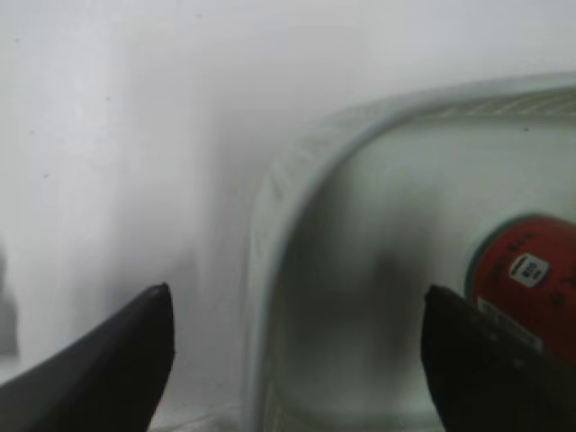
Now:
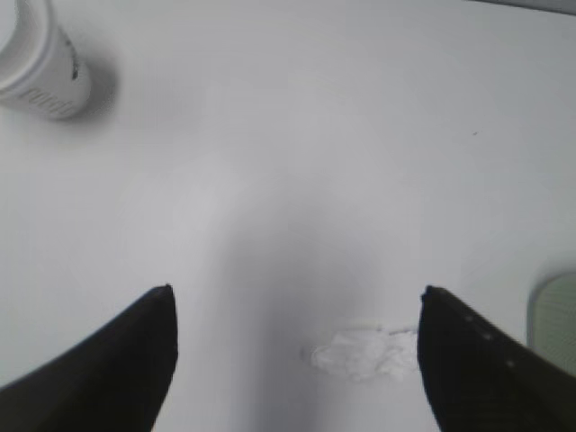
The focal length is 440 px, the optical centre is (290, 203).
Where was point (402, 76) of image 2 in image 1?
out of view
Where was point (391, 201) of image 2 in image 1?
out of view
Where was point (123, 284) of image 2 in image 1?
out of view
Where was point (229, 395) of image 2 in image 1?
out of view
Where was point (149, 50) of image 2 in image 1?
out of view
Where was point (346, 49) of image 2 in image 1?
out of view
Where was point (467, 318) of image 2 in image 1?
on the gripper
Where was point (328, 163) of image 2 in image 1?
out of view
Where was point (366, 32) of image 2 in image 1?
out of view
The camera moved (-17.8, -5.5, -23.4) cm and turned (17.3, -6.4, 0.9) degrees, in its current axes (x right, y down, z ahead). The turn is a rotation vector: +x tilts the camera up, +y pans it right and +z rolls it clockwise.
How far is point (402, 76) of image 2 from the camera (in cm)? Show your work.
Match in image 1: out of view, so can't triangulate
Depth by eye ≈ 37.8 cm
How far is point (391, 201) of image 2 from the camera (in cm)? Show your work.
Match in image 1: out of view, so can't triangulate
Depth by eye ≈ 37.1 cm
